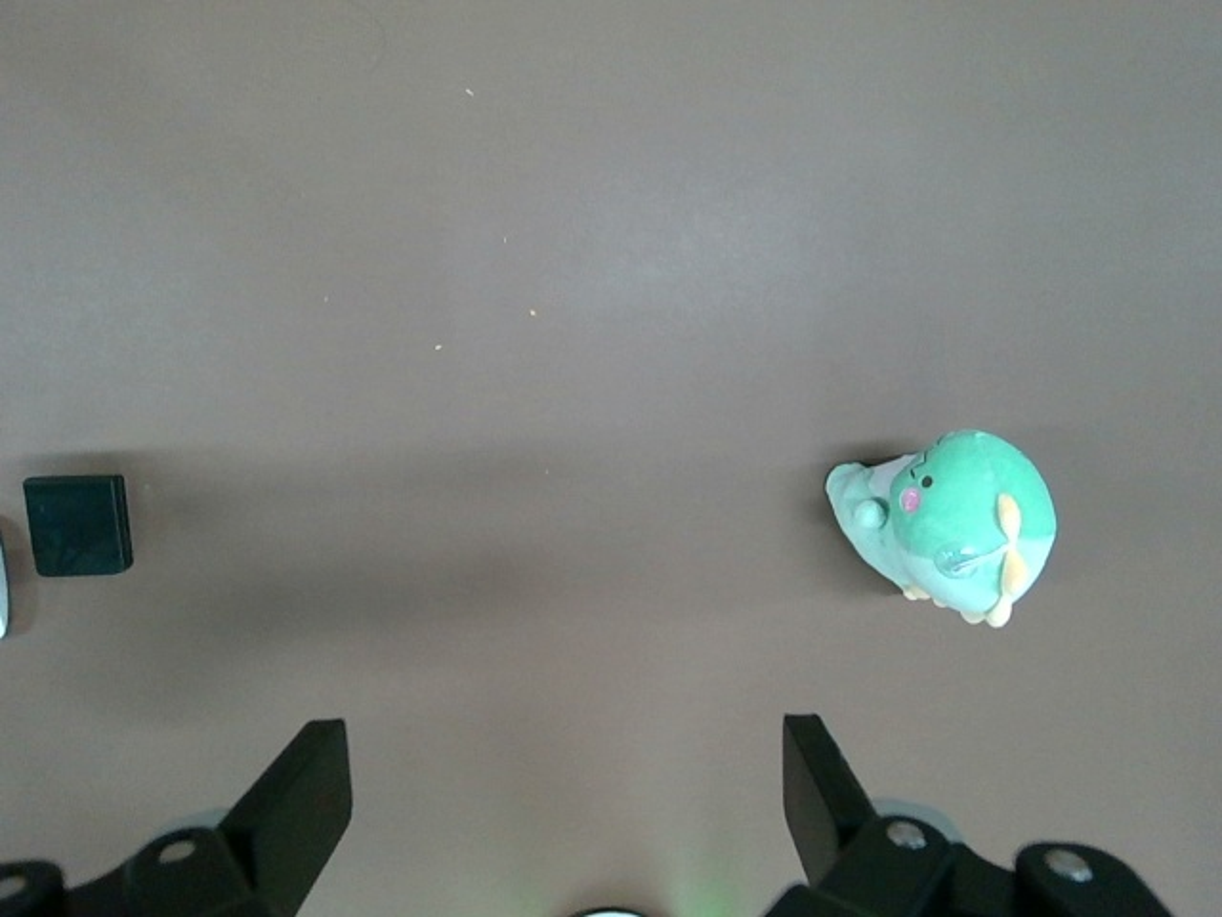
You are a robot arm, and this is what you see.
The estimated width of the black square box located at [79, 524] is 7.7 centimetres.
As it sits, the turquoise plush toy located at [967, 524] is 18.3 centimetres tall.
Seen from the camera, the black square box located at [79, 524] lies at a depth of 60.4 centimetres.
